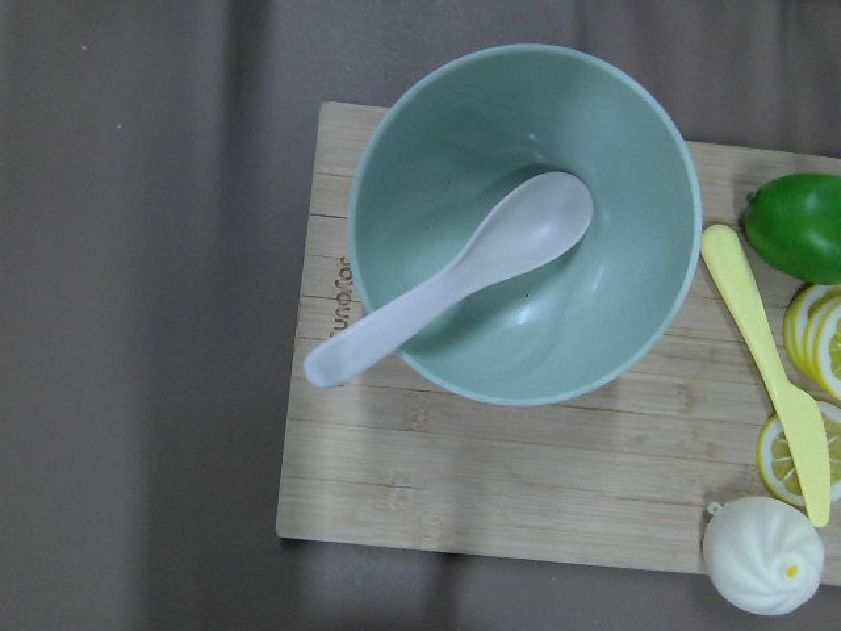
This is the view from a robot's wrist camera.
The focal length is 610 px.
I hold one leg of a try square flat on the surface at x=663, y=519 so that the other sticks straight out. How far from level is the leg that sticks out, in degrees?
89
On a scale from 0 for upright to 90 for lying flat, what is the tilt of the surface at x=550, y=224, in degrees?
83
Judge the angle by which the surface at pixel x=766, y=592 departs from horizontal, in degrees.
23
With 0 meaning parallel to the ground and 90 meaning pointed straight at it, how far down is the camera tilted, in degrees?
88
